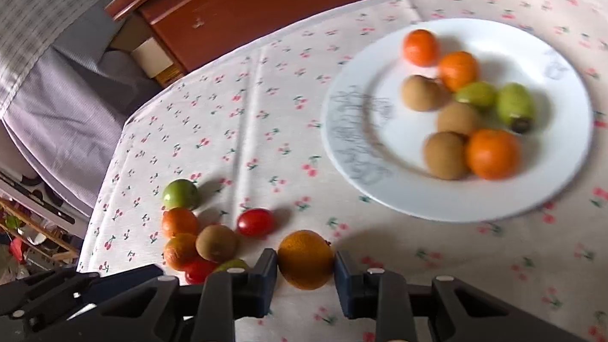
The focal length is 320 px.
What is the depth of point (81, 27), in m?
0.454
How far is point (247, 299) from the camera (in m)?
0.096
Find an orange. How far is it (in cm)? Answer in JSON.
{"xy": [494, 154], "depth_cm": 14.9}
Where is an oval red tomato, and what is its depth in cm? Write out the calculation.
Pixel: (254, 221)
Opposite edges: (237, 222), (274, 222)
Apparent size = 274 - 237 = 37 px
Actual size ≈ 2.7 cm
Depth = focal length * actual size / apparent size = 320 * 2.7 / 37 = 23.4 cm
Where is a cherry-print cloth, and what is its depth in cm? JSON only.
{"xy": [238, 127], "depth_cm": 30.5}
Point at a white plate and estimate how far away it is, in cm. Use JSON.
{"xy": [373, 138], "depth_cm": 21.9}
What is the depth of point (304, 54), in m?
0.328
